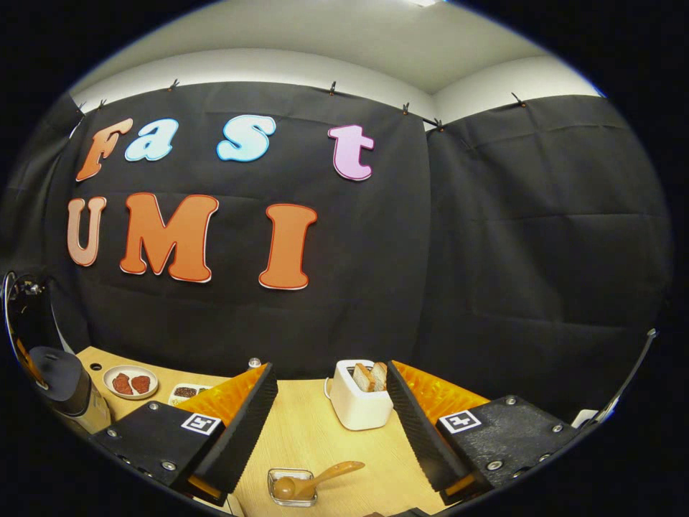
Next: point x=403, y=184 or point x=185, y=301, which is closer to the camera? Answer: point x=185, y=301
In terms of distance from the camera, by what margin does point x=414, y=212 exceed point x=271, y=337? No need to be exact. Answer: about 21 cm
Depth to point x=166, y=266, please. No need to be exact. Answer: about 58 cm
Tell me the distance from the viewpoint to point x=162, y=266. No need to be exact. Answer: about 57 cm
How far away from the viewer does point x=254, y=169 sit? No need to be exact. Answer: about 67 cm
